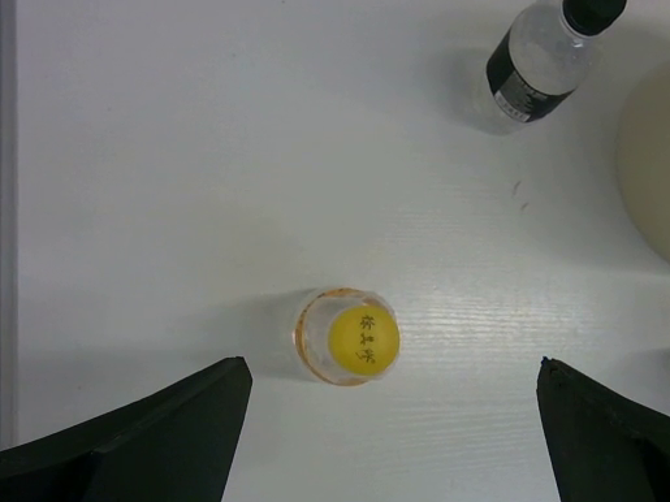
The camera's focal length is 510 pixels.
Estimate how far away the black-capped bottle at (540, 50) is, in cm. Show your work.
True size ≈ 5.7 cm
Edges: (509, 30), (581, 78)
Size in the image = √((581 − 509)² + (78 − 30)²) = 87 px
Depth = focal length × true size / size in the image = 510 × 5.7 / 87 = 33.4 cm
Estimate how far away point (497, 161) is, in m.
0.41
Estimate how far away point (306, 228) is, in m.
0.36
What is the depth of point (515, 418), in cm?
40.2
